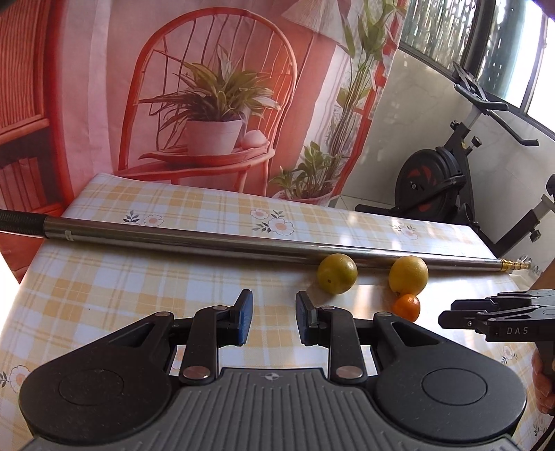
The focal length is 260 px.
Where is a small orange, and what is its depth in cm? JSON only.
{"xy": [406, 307], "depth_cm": 26.8}
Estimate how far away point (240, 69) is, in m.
0.46
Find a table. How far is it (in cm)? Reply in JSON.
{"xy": [103, 278], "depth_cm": 23.0}
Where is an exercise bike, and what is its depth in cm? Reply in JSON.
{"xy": [447, 177], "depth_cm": 102.6}
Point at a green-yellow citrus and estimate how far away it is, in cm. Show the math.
Location: (336, 273)
Opposite edges: (321, 289), (351, 259)
Size in pixels = sqrt((351 - 321)^2 + (289 - 259)^2) = 42 px
Real size: about 4.8 cm
Depth = focal length * real size / size in pixels = 260 * 4.8 / 42 = 29.7 cm
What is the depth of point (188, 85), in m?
0.41
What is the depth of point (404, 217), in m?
1.33
